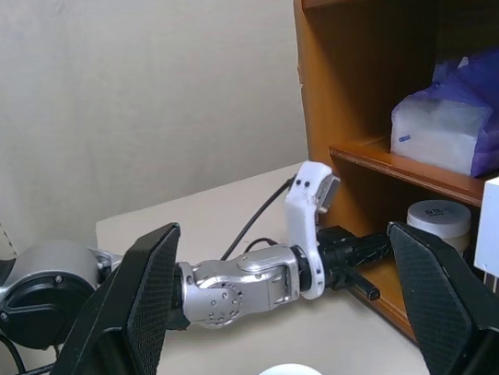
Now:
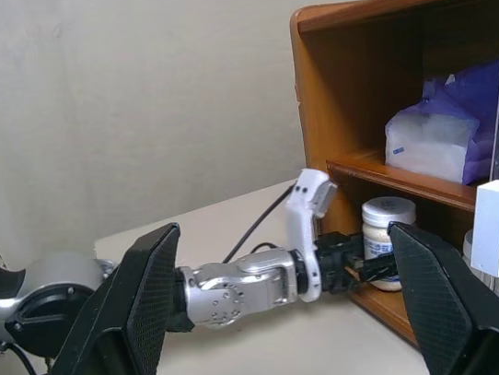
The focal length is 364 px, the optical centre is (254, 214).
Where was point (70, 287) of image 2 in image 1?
[58, 275]
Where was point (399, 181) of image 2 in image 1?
[403, 170]
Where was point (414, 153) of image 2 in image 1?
[421, 141]
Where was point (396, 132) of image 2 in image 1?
[403, 118]
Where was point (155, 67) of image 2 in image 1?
[159, 45]
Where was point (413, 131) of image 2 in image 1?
[421, 118]
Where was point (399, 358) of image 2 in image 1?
[396, 354]
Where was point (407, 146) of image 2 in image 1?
[414, 133]
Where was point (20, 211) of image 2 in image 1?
[24, 190]
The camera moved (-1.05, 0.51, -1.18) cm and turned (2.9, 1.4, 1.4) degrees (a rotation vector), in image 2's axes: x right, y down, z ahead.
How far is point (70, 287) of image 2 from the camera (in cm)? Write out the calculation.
Match in image 1: (58, 275)
Lens distortion: small
Without the rotation = (58, 275) rotated by (-2.9, -1.4, -1.4) degrees = (46, 300)
Parallax in x = 46 - 70 = -24 px
Pixels from centre = 46 - 254 = -208 px
Depth = (focal length * move right - pixels from centre * move ahead) / parallax = (364 * (-1.05) - (-208) * (-1.18)) / (-24) = (-382.2 - 245.44) / (-24) = -627.64 / (-24) = 26.2 cm
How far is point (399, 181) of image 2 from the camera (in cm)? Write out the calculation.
Match in image 1: (403, 170)
Lens distortion: small
Without the rotation = (403, 170) rotated by (-2.9, -1.4, -1.4) degrees = (391, 185)
Parallax in x = 391 - 399 = -8 px, too small to triangulate
Depth by eye: about 29.8 cm
